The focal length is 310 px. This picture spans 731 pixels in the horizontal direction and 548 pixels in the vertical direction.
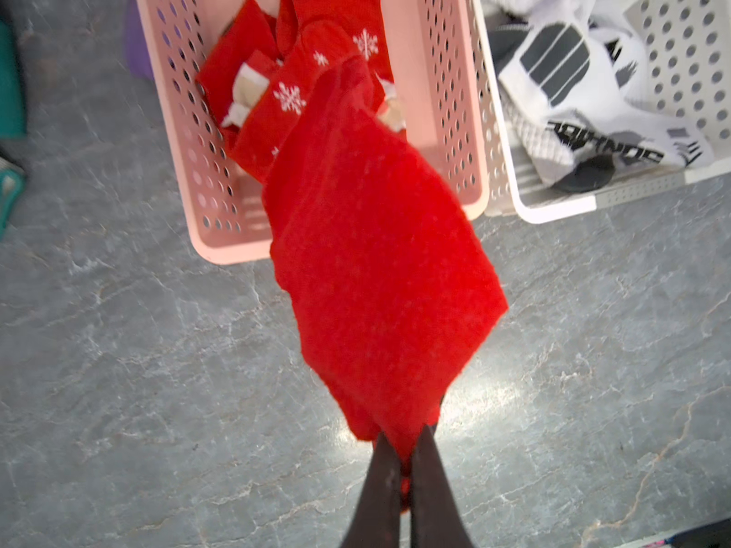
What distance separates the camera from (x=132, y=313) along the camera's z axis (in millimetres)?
306

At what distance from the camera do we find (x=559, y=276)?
0.304 metres

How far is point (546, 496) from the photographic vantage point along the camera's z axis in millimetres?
318

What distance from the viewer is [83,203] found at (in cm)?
30.0

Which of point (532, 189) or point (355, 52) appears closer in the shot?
point (355, 52)

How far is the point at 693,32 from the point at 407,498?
1.312 feet

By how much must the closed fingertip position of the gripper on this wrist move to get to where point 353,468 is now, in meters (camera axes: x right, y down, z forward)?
(-0.020, 0.134, 0.220)

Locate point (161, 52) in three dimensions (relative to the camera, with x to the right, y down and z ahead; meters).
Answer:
(-0.133, -0.138, 0.217)

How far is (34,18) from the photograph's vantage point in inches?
11.47

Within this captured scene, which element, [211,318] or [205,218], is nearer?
[205,218]

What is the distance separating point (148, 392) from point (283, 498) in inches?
6.30

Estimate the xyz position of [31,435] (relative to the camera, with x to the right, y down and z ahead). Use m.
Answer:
(-0.299, 0.136, 0.313)

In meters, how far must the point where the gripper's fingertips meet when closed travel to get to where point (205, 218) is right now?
0.204

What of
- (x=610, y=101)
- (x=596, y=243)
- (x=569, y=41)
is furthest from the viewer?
(x=596, y=243)

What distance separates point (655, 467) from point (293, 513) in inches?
15.68

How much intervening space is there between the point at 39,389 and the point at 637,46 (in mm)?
605

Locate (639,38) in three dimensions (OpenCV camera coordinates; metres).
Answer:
(0.269, -0.217, 0.272)

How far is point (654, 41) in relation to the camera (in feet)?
0.865

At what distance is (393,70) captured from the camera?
289 mm

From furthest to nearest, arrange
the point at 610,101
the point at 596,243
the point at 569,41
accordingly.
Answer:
the point at 596,243, the point at 610,101, the point at 569,41

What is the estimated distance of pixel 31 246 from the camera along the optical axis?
0.303 meters

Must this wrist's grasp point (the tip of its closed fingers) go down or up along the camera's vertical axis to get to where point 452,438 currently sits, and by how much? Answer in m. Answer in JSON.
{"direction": "down", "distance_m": 0.110}

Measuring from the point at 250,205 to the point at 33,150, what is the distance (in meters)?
0.186

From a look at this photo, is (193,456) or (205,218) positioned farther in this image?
(193,456)

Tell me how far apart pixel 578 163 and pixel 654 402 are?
26.8 centimetres

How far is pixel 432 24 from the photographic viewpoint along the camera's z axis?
26.1 centimetres

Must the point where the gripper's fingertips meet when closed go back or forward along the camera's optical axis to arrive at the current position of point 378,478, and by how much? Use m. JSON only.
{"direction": "back", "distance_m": 0.023}
